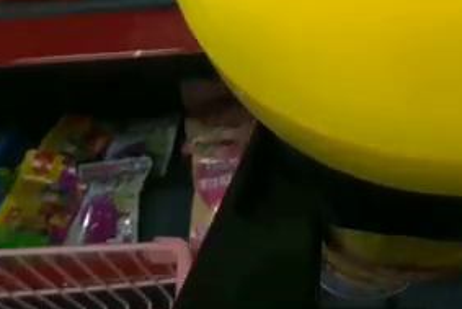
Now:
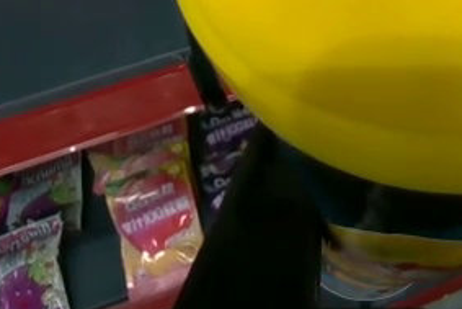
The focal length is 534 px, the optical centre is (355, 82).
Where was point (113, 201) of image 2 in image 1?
[197, 161]
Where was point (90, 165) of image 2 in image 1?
[184, 129]
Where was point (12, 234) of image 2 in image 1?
[108, 164]
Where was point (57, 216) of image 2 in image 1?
[148, 158]
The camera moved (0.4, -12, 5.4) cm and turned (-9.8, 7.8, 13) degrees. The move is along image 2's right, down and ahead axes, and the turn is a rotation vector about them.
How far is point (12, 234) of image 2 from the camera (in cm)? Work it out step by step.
Match in image 1: (108, 164)
Lens distortion: small
Without the rotation = (108, 164) rotated by (9.8, -7.8, -13) degrees = (37, 140)
Disparity in y = 140 - 234 = -94 px
Pixels from centre = 140 - 82 = 58 px
Depth = (focal length × move down - pixels from centre × move ahead) / disparity = (534 × (-12) - 58 × 5.4) / (-94) = (-6408 - 313.2) / (-94) = -6721.2 / (-94) = 71.5 cm
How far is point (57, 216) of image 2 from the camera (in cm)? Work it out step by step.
Match in image 1: (148, 158)
Lens distortion: small
Without the rotation = (148, 158) rotated by (9.8, -7.8, -13) degrees = (78, 124)
Disparity in y = 124 - 216 = -92 px
Pixels from centre = 124 - 82 = 42 px
Depth = (focal length × move down - pixels from centre × move ahead) / disparity = (534 × (-12) - 42 × 5.4) / (-92) = (-6408 - 226.8) / (-92) = -6634.8 / (-92) = 72.1 cm
